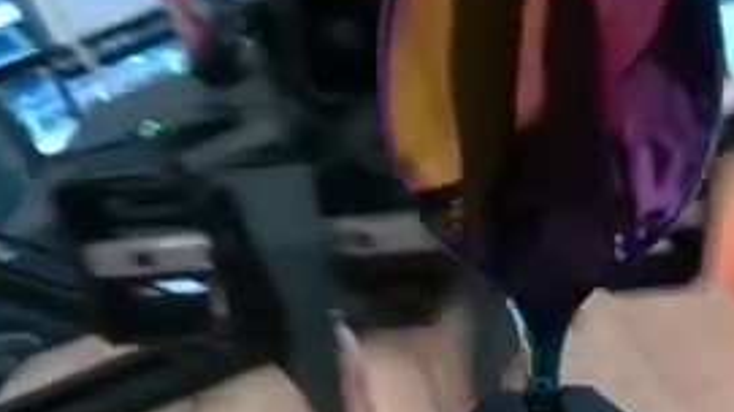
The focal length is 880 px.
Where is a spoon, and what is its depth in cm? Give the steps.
Position in the image: (553, 36)
Opposite edges: (383, 127), (716, 127)
Span in the image = 716 - 383 = 333 px
True span ≈ 4.1 cm
Distance = focal length · true span / span in the image = 880 · 4.1 / 333 = 10.8 cm
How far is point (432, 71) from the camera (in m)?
0.107
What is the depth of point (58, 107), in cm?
303.1
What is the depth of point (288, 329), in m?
0.200
